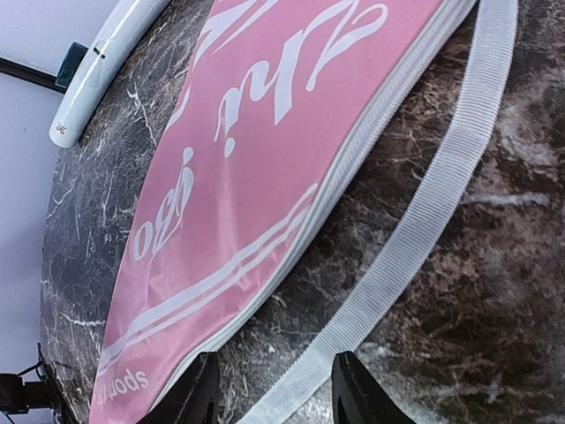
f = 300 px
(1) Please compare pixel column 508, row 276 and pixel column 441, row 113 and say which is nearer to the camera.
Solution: Going with pixel column 508, row 276.
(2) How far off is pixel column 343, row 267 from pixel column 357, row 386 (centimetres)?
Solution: They're about 6.8 centimetres apart.
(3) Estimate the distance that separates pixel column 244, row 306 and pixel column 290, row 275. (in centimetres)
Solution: The distance is about 2.9 centimetres.
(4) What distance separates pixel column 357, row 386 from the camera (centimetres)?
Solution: Roughly 7.0 centimetres from the viewpoint.
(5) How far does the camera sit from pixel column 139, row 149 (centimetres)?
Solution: Around 29.2 centimetres.
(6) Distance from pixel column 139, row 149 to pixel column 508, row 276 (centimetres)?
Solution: My estimate is 32.0 centimetres.
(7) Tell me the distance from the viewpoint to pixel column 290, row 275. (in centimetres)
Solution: About 15.2 centimetres from the camera.
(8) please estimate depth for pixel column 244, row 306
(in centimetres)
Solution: That's 14.1 centimetres.
